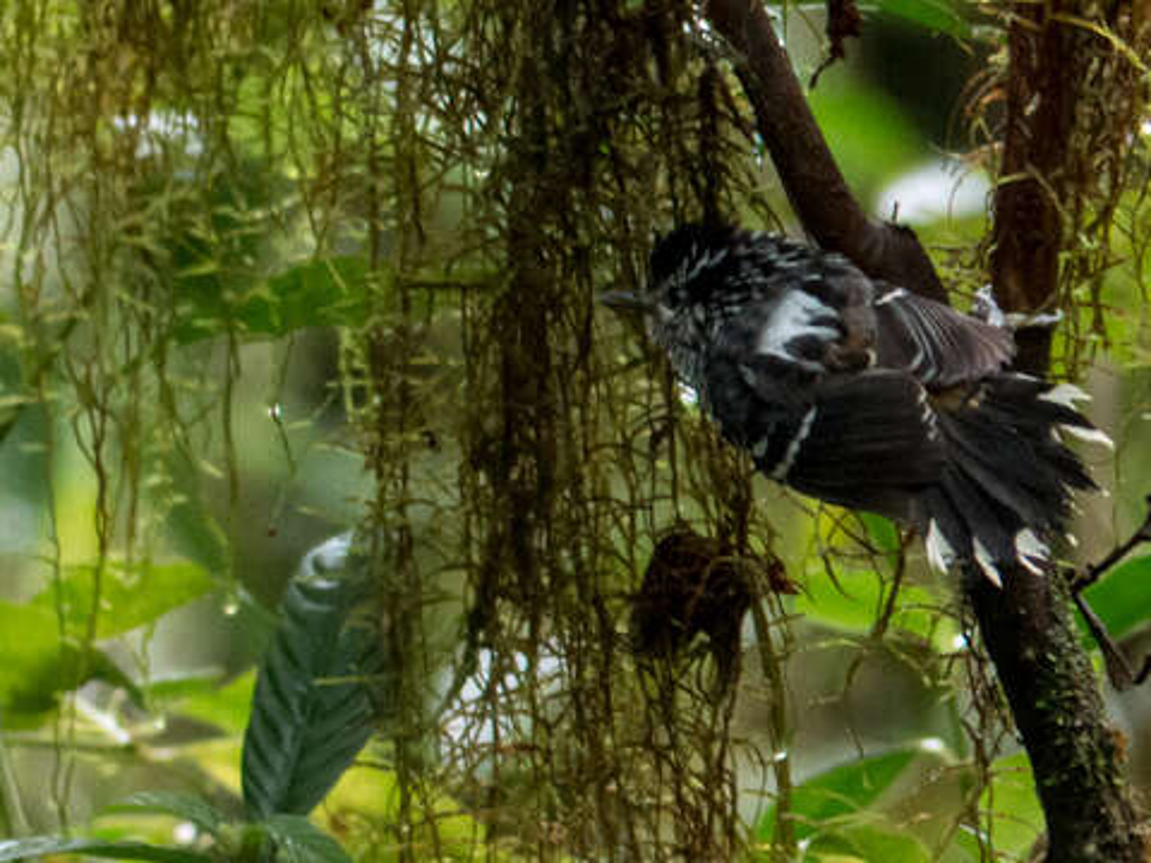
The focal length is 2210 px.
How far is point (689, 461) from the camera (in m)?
0.53
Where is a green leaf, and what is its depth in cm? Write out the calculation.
Location: (310, 693)
Endpoints: (281, 811), (346, 545)
Size in pixels = √((346 − 281)² + (811 − 545)²) = 274 px
Real size ≈ 6.7 cm
Depth = focal length × real size / size in pixels = 2210 × 6.7 / 274 = 54.0 cm
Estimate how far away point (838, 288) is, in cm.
51.0
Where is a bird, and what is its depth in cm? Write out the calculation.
Location: (869, 391)
Endpoints: (653, 267), (1070, 511)
Size in pixels = √((1070 − 653)² + (511 − 267)²) = 483 px
Real size ≈ 11.1 cm
Depth = focal length × real size / size in pixels = 2210 × 11.1 / 483 = 50.8 cm
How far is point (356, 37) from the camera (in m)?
0.54
